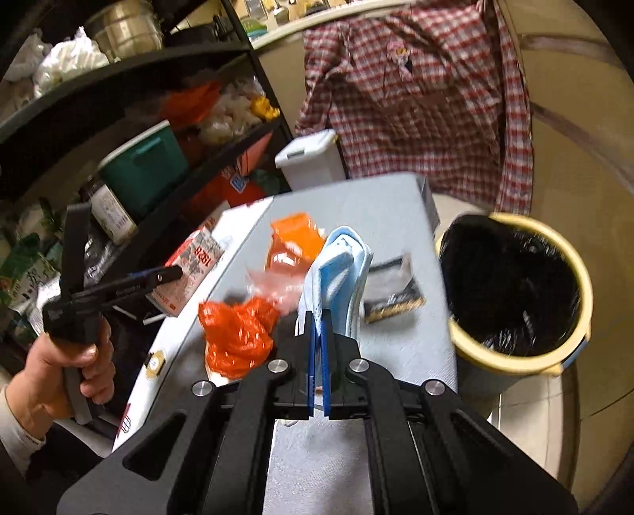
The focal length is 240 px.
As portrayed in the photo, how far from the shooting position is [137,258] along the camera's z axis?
372mm

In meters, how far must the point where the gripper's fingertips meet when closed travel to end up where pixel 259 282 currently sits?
0.15

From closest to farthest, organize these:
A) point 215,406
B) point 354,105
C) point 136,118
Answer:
point 215,406, point 136,118, point 354,105

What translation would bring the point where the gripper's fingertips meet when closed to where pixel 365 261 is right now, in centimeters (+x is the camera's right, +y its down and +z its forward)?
(2.5, -3.6, 0.0)

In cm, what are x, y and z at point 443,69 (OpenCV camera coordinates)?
(36.5, -54.7, 46.8)

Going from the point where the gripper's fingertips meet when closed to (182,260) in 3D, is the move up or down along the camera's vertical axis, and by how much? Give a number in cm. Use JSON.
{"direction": "up", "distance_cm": 3.6}

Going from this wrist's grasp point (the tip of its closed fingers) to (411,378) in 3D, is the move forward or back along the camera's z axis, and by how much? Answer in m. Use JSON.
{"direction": "forward", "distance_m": 0.073}

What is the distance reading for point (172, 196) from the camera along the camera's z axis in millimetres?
454

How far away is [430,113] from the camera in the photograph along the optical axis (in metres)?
0.65

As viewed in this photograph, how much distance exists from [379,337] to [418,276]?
9.6 cm

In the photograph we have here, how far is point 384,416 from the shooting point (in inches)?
2.12

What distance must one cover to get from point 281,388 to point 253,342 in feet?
0.52

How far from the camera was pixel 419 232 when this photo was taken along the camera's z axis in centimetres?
34.3

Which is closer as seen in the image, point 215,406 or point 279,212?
point 215,406

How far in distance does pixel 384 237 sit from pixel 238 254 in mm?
282

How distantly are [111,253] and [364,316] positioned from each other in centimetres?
46.9

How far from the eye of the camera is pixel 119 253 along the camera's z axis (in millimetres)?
338

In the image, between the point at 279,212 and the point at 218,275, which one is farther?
the point at 279,212

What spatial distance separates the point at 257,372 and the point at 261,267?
0.35 m

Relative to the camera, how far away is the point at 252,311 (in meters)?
0.26

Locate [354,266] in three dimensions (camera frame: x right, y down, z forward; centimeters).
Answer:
(2.0, 0.3, 12.9)

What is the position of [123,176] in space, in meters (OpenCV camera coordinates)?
(-0.395, -0.169, 0.358)

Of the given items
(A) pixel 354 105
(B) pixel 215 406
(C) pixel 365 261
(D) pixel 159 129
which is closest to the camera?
(B) pixel 215 406

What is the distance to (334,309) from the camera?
0.13 meters

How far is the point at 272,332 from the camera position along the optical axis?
0.26m

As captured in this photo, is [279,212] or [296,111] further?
[296,111]

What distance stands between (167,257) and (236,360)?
1.440ft
